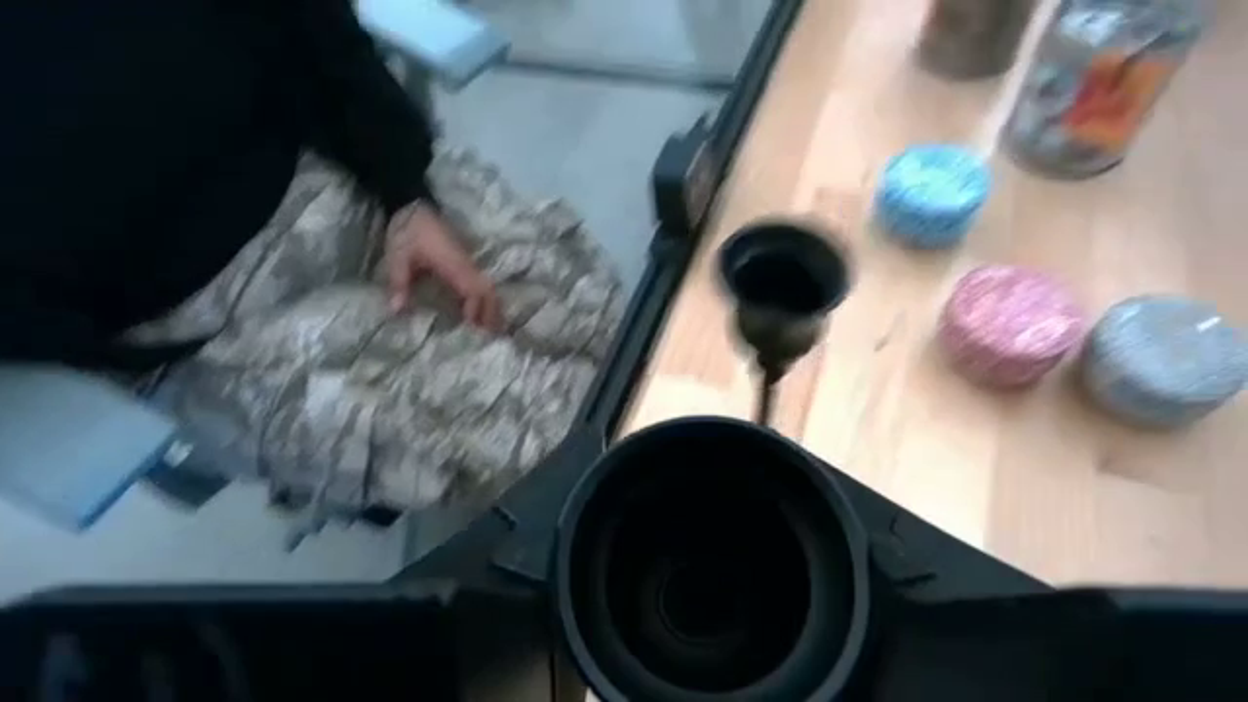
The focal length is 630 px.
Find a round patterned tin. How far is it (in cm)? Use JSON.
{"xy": [1011, 318], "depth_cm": 32.7}
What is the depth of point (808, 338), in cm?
15.8
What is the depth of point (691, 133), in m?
0.42
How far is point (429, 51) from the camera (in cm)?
71.8
